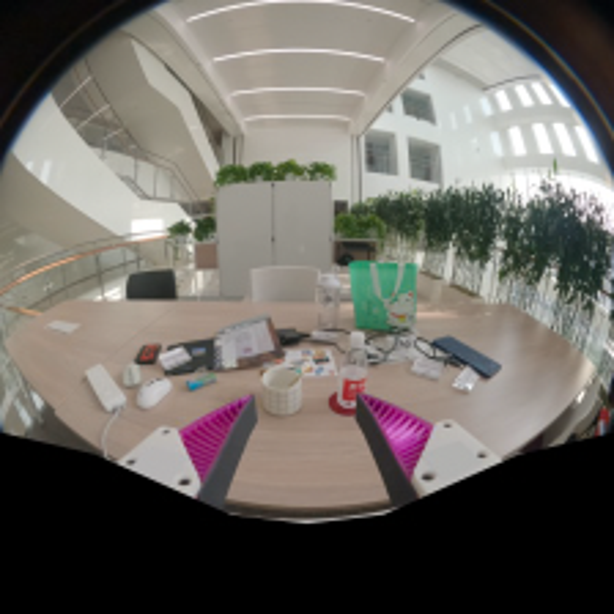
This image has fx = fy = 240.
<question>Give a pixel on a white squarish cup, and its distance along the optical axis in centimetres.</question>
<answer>(286, 393), 46 centimetres</answer>
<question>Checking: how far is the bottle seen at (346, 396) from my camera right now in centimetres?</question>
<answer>49</answer>
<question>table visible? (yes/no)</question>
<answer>Yes</answer>
